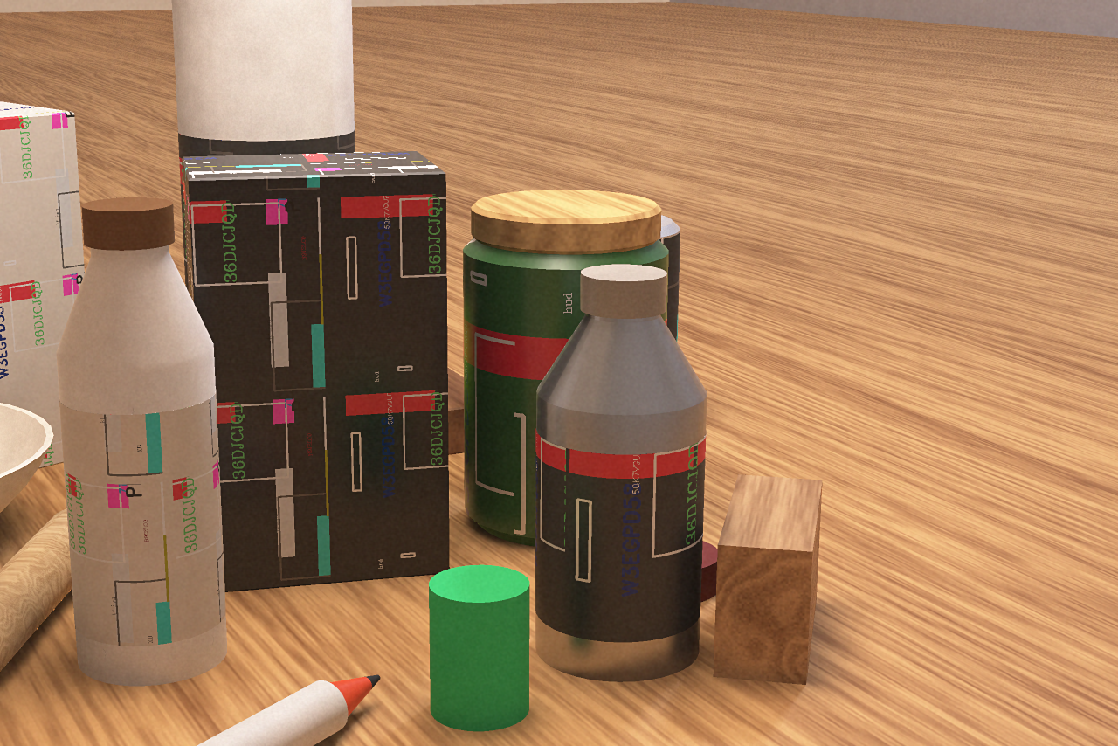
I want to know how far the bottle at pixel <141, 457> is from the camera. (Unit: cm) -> Approximately 56.9cm
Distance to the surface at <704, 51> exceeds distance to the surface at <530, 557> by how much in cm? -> Approximately 287.7cm
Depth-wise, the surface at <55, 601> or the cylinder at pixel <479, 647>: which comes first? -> The cylinder at pixel <479, 647>
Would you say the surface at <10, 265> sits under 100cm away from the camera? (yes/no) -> Yes
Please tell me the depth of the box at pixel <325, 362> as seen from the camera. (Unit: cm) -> Approximately 65.9cm
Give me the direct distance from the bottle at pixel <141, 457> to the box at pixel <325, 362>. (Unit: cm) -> Approximately 10.7cm
